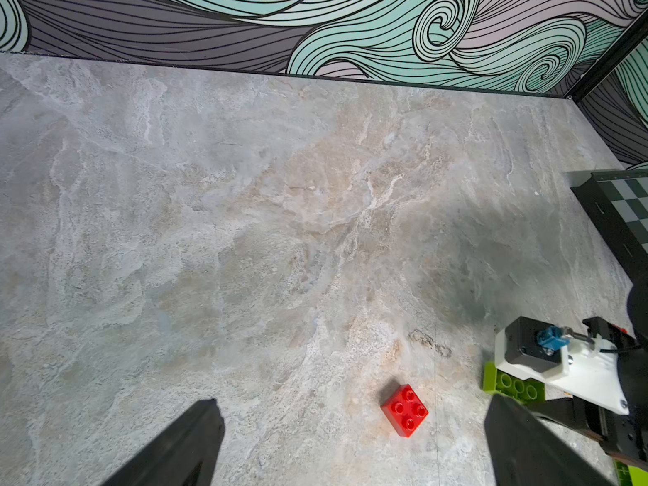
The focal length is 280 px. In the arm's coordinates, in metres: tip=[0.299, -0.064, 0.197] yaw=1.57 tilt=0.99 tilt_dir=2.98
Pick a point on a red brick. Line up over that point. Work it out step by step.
Red brick: pixel (404, 409)
Going straight down, the gripper lands at: (302, 413)
Offset right in the picture ≈ 0.095 m
Offset up in the picture ≈ 0.002 m
Picture right, in the arm's axes = (cos(yaw), sin(yaw)) = (cos(1.57), sin(1.57)) = (0.001, 1.000)
Picture up, in the arm's axes = (-sin(yaw), cos(yaw)) = (-1.000, 0.001)
Move = offset right × picture right + offset up × picture up = 0.095 × (0.001, 1.000) + 0.002 × (-1.000, 0.001) = (-0.002, 0.095) m
New position = tip + move = (0.299, -0.064) + (-0.002, 0.095) = (0.297, 0.031) m
Distance to move = √((-0.002)² + 0.095²) = 0.095 m
Lined up before the move (within 0.02 m)? 0.095 ≥ 0.02, so no
